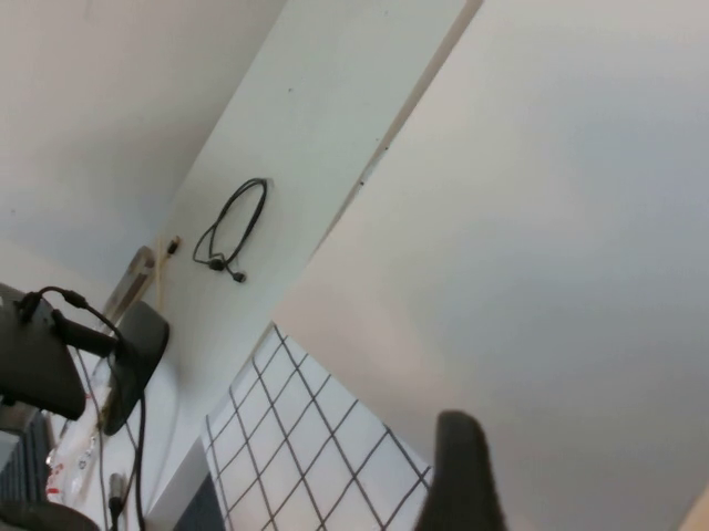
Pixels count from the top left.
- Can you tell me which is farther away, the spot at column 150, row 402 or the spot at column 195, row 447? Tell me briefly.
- Farther: the spot at column 150, row 402
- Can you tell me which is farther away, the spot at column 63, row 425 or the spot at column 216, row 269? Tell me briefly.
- Farther: the spot at column 63, row 425
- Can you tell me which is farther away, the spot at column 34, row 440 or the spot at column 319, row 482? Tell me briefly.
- Farther: the spot at column 34, row 440
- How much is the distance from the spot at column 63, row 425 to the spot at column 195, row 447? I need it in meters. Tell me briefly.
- That's roughly 0.472 m.
